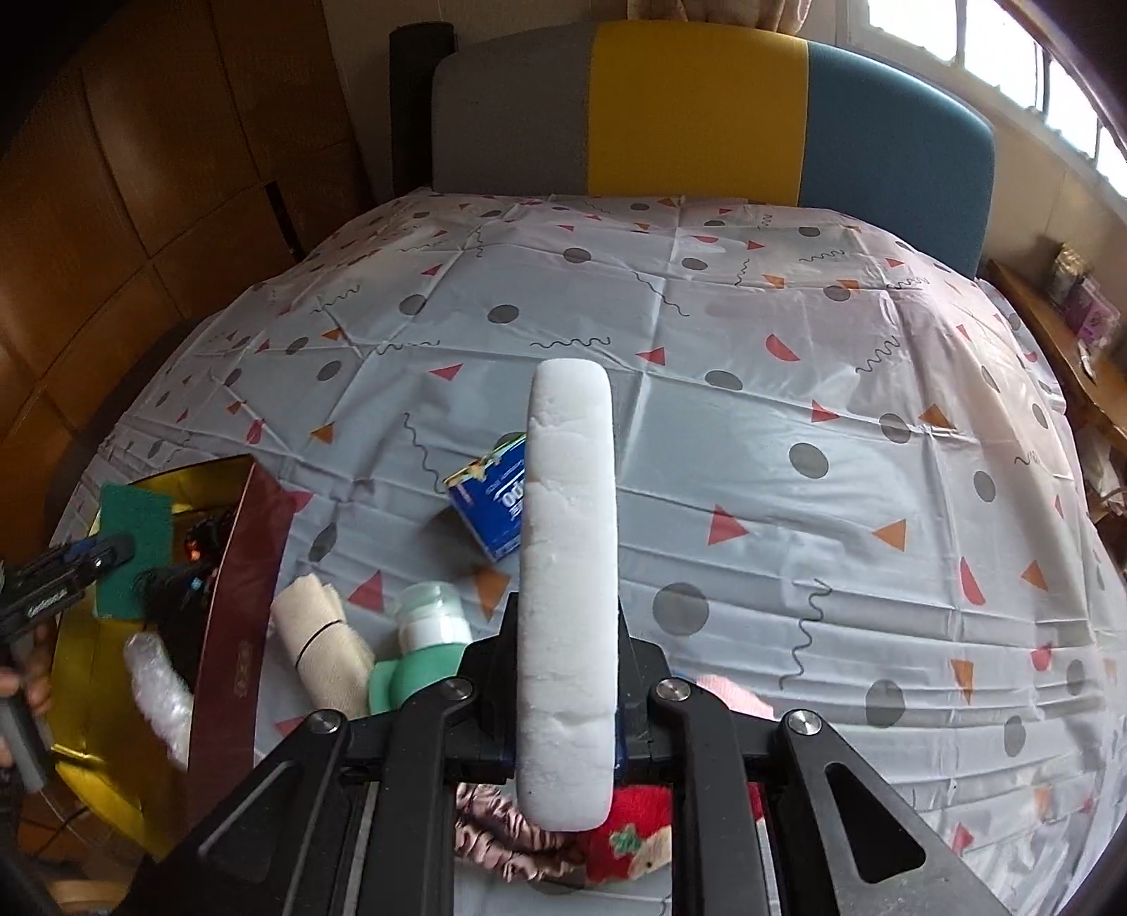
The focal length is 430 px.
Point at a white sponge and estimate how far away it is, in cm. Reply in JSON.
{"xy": [569, 526], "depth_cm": 7.9}
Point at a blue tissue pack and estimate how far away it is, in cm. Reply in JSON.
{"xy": [487, 491], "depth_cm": 23.7}
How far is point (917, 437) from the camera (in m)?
0.258
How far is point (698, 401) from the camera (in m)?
0.302
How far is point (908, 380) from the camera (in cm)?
28.0
